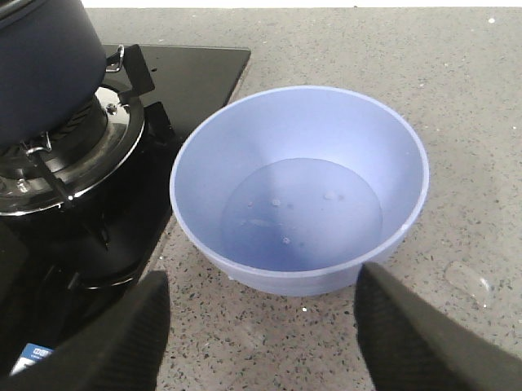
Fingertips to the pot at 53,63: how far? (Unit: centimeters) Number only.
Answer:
24.5
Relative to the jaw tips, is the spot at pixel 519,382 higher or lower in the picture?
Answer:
lower
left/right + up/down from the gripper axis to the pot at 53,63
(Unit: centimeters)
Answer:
14.3 left / 5.4 up
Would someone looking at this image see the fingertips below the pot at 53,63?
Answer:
yes
